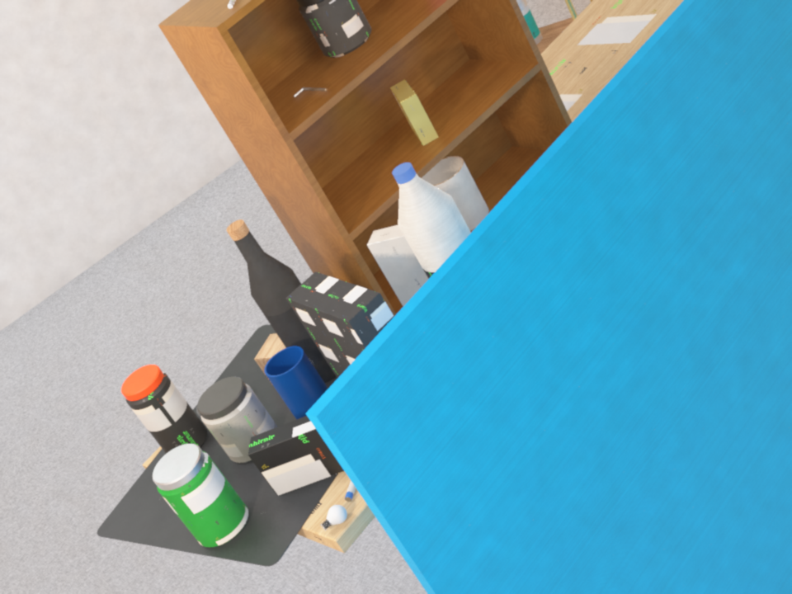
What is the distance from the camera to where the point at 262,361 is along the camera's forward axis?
2.13m

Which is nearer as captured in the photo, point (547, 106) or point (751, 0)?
point (751, 0)

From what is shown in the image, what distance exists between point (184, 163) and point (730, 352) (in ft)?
12.18

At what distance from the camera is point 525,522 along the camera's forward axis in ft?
5.70

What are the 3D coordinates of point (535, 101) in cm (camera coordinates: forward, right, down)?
(225.1, 24.0, -33.7)

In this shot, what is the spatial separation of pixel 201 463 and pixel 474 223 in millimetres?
672

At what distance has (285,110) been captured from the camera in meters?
1.98

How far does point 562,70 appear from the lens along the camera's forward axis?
8.478 ft

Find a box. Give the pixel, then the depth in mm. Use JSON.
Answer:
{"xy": [414, 112], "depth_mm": 2091}

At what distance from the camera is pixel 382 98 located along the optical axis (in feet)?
7.26

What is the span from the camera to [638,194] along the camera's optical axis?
182.1 centimetres

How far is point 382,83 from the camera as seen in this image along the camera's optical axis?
220.7cm

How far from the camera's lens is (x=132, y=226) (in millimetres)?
5376

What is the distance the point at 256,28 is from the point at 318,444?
0.67 m

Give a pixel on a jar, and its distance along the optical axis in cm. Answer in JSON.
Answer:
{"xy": [233, 416], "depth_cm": 196.8}

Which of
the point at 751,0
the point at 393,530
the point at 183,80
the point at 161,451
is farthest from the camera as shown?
the point at 183,80

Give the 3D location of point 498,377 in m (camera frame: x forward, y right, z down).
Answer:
(1.671, 0.132, 0.103)

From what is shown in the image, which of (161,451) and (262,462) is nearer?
(262,462)

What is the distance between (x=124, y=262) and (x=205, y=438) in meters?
3.22
